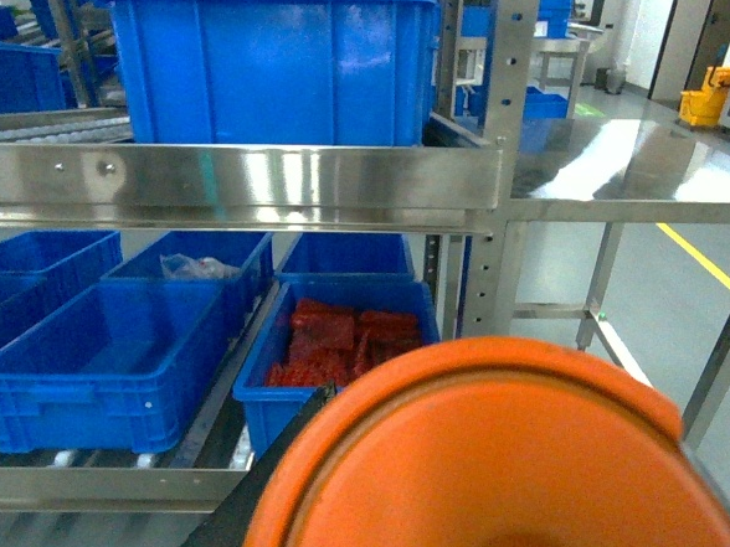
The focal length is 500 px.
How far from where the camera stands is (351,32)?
20.36 inches

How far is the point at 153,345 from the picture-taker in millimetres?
1239

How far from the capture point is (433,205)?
0.569m

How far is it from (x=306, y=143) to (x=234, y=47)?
11.9 cm

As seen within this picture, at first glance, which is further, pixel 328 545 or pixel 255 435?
pixel 255 435

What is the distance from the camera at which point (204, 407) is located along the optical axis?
0.992 m

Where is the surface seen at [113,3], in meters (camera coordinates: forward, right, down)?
(0.515, -0.252, -0.272)

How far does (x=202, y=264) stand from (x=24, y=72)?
2.141 ft

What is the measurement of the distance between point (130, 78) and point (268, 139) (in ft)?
0.508

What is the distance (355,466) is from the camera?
0.366 feet

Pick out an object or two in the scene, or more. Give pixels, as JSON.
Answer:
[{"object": "round orange cap", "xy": [497, 476]}]

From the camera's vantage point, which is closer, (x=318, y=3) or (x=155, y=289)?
(x=318, y=3)

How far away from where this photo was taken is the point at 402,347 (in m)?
1.103

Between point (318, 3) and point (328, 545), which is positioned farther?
point (318, 3)

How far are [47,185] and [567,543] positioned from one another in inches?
25.34

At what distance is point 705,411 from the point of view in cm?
102.3

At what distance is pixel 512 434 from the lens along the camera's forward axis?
0.115m

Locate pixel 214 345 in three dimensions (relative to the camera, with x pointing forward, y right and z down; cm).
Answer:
(112.4, -33.8, 16.3)
